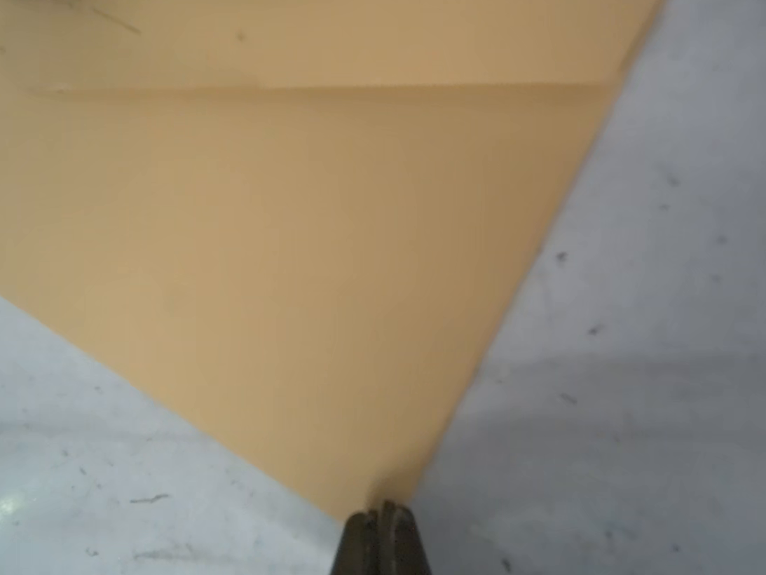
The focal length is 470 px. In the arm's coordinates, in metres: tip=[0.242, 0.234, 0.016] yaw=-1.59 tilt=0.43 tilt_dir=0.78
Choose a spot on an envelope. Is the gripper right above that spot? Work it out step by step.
Envelope: at (246, 140)
Where the gripper would land: (392, 524)
Error right in the picture ≈ -0.028 m
Error up in the picture ≈ 0.073 m
Picture right, in the arm's axes = (cos(yaw), sin(yaw)) = (cos(-1.59), sin(-1.59)) = (-0.019, -1.000)
Picture up, in the arm's axes = (-sin(yaw), cos(yaw)) = (1.000, -0.019)
Move = error right × picture right + error up × picture up = -0.028 × (-0.019, -1.000) + 0.073 × (1.000, -0.019) = (0.074, 0.027) m
New position = tip + move = (0.242, 0.234) + (0.074, 0.027) = (0.316, 0.261) m
Length of the move = √(0.074² + 0.027²) = 0.079 m
Lined up (within 0.02 m)? 0.079 ≥ 0.02, so no
